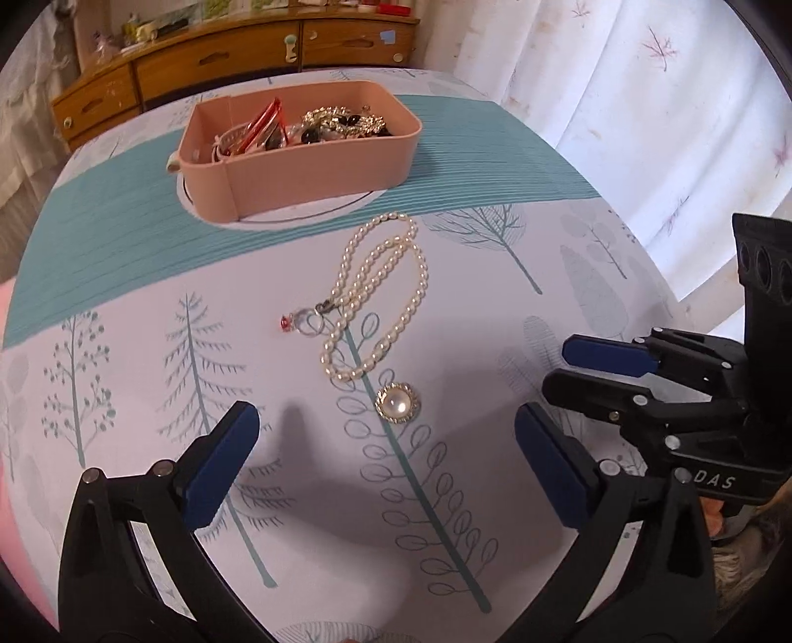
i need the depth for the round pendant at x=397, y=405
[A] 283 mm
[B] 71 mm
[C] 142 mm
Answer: [C]
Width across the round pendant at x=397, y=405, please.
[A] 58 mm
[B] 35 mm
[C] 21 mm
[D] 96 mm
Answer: [C]
